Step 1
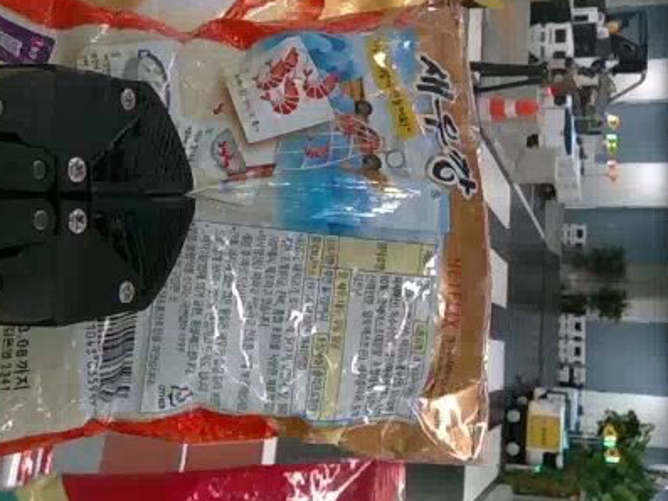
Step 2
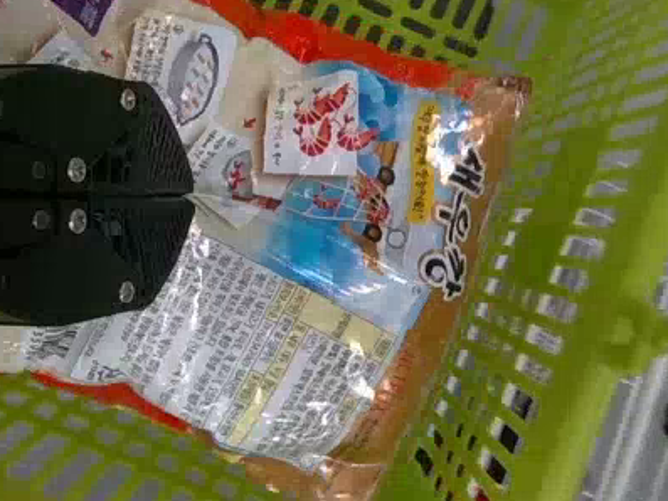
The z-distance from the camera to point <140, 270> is 16.1 cm.
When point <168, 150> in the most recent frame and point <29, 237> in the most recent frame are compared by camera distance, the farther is point <168, 150> in the most recent frame.
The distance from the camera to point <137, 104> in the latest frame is 15.8 cm.
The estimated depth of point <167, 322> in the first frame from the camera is 16.8 cm.
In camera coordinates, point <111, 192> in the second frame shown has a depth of 15.2 cm.
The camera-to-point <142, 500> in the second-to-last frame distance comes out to 26.8 cm.
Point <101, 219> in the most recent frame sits 14.8 cm from the camera.
